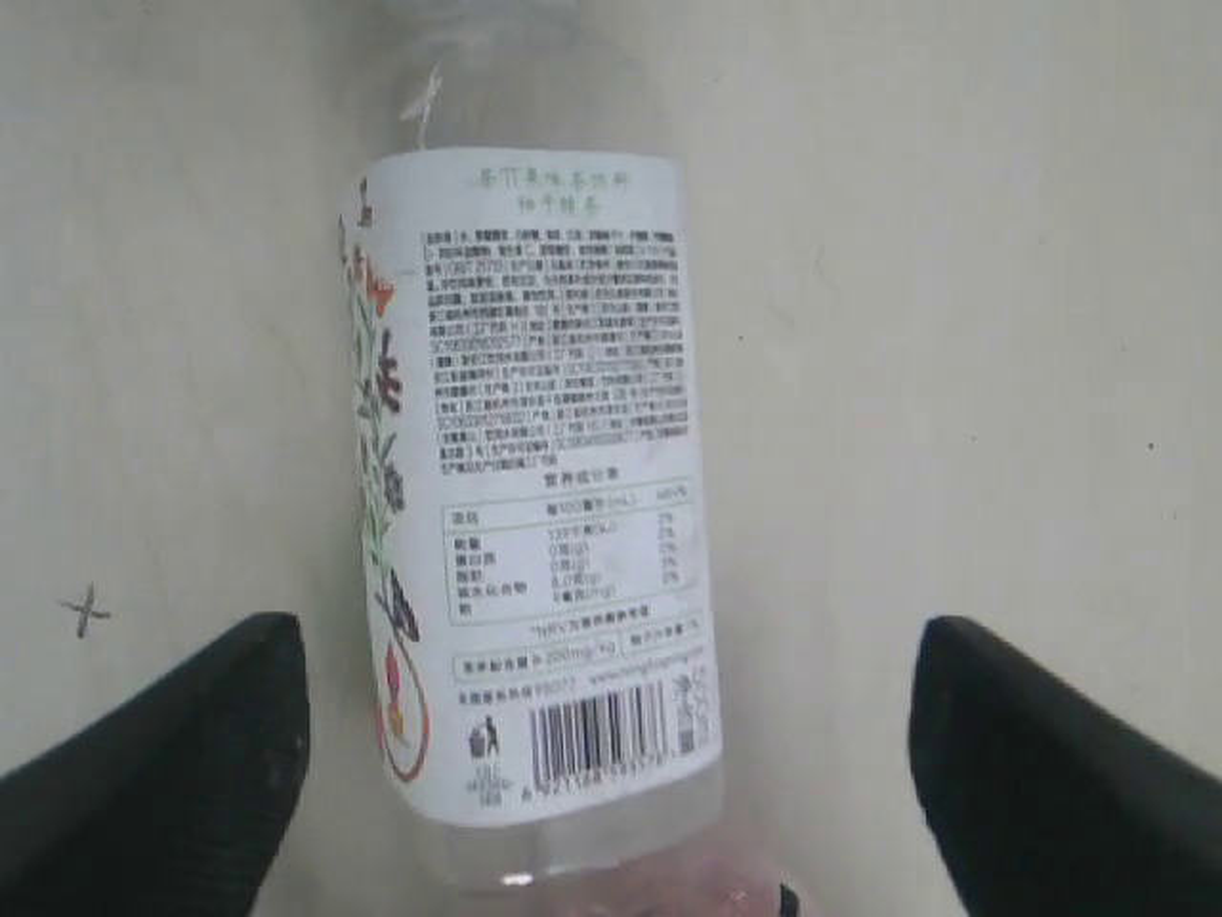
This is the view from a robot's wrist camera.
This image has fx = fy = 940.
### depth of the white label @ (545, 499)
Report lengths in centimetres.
15.3 cm.

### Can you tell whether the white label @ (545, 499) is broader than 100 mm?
No.

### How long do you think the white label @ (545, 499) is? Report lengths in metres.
0.108 m.

